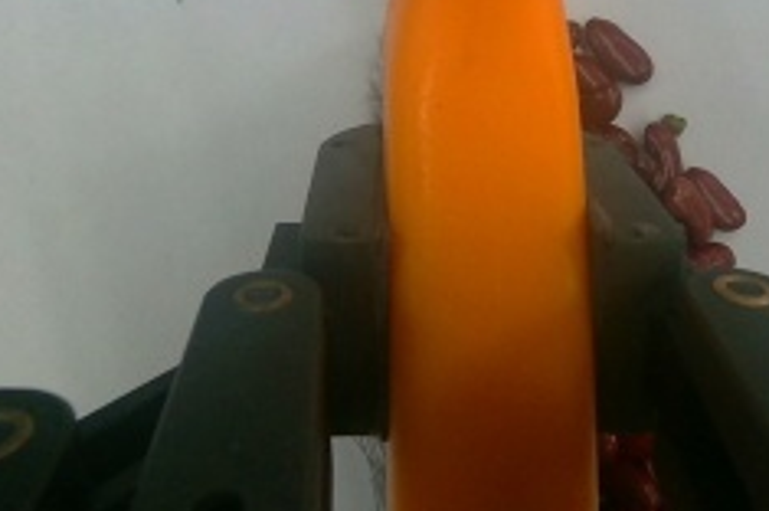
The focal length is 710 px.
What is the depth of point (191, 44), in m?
0.156
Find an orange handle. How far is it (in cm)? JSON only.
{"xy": [492, 434], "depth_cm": 7.7}
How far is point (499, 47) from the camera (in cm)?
8.1
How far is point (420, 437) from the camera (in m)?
0.078
